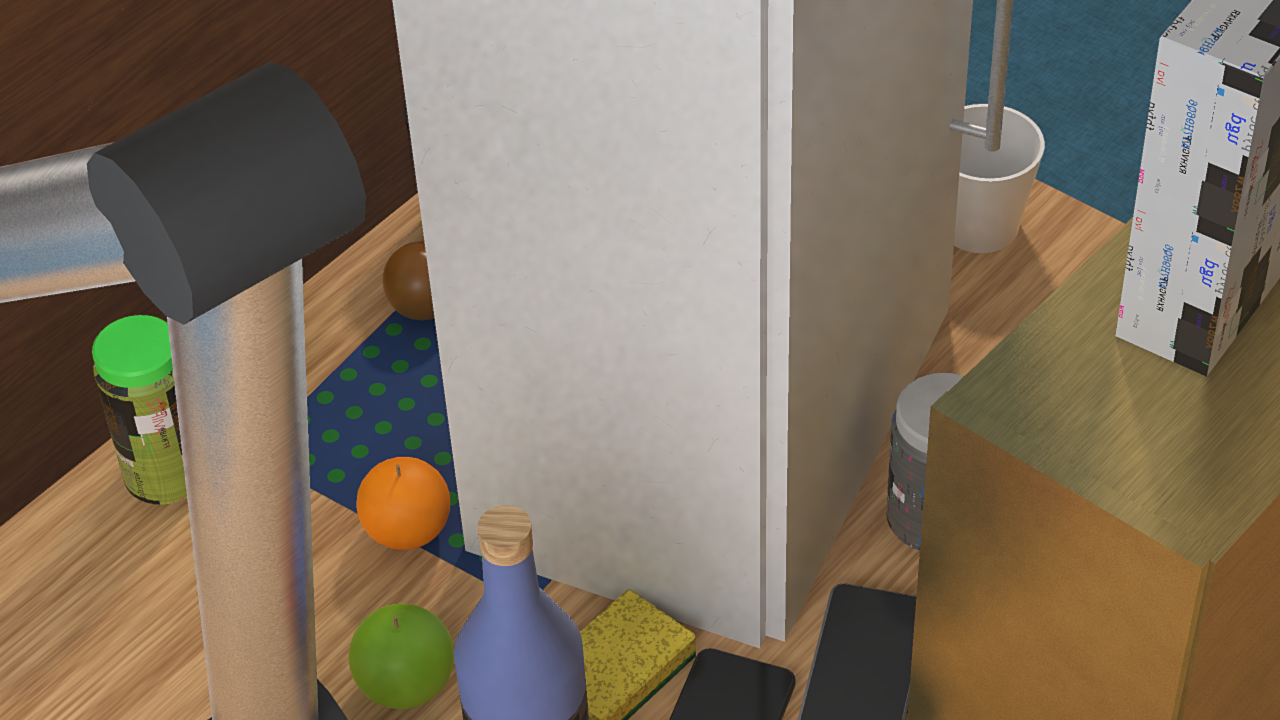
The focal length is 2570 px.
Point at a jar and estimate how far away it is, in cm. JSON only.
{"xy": [141, 406], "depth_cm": 176.0}
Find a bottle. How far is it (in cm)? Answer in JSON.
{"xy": [517, 635], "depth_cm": 147.2}
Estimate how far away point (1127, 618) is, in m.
1.440
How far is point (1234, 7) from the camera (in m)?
1.332
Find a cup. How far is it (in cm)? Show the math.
Position in the image: (1005, 187)
Opposite edges: (994, 251), (1005, 107)
Size in pixels = √((1005 − 994)² + (251 − 107)²) = 144 px
Physical size ≈ 11.0 cm
Depth = focal length × physical size ÷ size in pixels = 2570 × 11.0 ÷ 144 = 196.3 cm
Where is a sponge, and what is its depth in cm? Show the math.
Position in the image: (631, 656)
Opposite edges: (591, 622), (656, 692)
Size in pixels = √((656 − 591)² + (692 − 622)²) = 96 px
Physical size ≈ 6.5 cm
Depth = focal length × physical size ÷ size in pixels = 2570 × 6.5 ÷ 96 = 174.0 cm
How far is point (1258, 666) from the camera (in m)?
1.552
